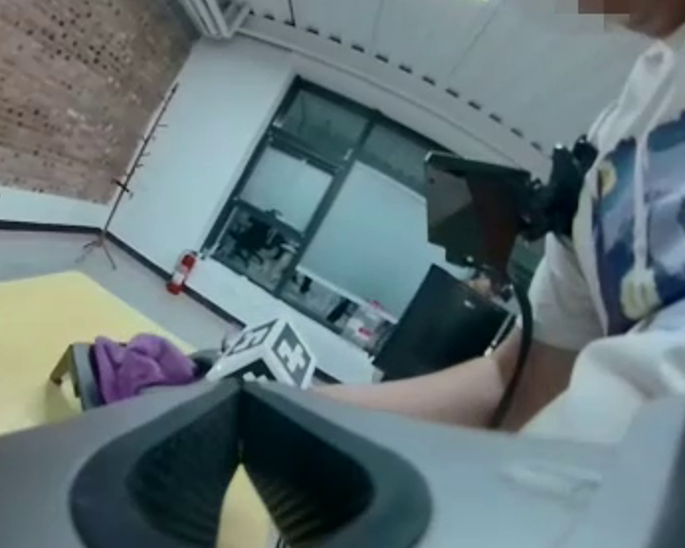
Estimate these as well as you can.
Q: Distance of the spot at pixel (177, 8) from the lens? Use meters. Answer in JSON.
A: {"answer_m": 1.74}
Q: Distance of the cloth at (129, 368) from the lens? Use meters. Answer in JSON.
A: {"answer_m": 0.27}
Q: Distance of the spot at pixel (202, 258) from the lens? Use meters. Answer in JSON.
A: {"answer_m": 2.56}
Q: Distance of the spot at pixel (230, 246) from the lens? Use meters. Answer in JSON.
A: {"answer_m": 2.77}
Q: Distance of the spot at pixel (387, 244) from the lens? Use meters. Answer in JSON.
A: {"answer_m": 2.97}
Q: Distance of the spot at pixel (230, 279) from the lens? Use meters. Answer in JSON.
A: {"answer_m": 2.62}
Q: The spot at pixel (246, 258) — depth? Use meters. Answer in JSON.
A: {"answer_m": 2.80}
